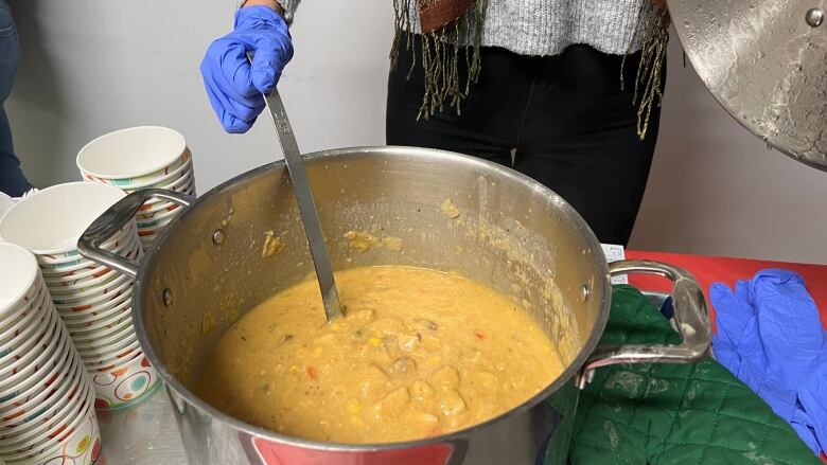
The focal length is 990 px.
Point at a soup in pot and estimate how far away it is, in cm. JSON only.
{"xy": [381, 358], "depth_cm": 91.7}
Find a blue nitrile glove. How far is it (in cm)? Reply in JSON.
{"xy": [238, 70], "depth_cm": 89.3}
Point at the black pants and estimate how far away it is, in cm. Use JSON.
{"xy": [543, 127], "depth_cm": 116.2}
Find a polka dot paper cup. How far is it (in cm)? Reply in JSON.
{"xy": [142, 170], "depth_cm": 88.9}
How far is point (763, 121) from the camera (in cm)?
81.2
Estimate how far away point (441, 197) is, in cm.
97.3
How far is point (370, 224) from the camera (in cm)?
102.4
